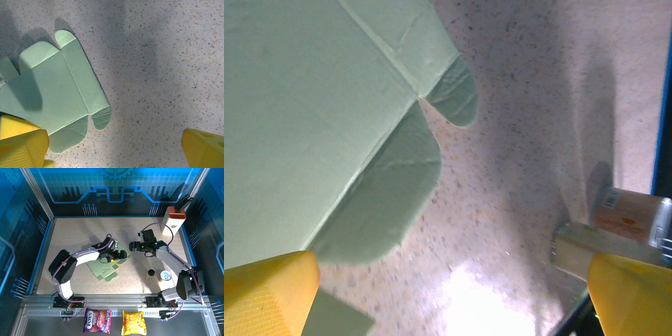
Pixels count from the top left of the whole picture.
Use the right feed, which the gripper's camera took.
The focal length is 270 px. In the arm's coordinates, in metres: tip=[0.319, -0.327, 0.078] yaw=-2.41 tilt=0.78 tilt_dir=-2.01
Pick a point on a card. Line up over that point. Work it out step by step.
Card: at (315, 118)
Where the gripper would land: (368, 215)
Error right in the picture ≈ -0.023 m
Error up in the picture ≈ 0.050 m
Picture right, in the arm's axes = (cos(yaw), sin(yaw)) = (cos(-2.41), sin(-2.41)) = (-0.744, -0.668)
Picture up, in the arm's axes = (-sin(yaw), cos(yaw)) = (0.668, -0.744)
Move = error right × picture right + error up × picture up = -0.023 × (-0.744, -0.668) + 0.050 × (0.668, -0.744) = (0.051, -0.022) m
Target = tip + move = (0.319, -0.327) + (0.051, -0.022) = (0.370, -0.349) m
Distance to move = √(0.051² + (-0.022)²) = 0.056 m
Lined up before moving (within 0.02 m)? 0.056 ≥ 0.02, so no
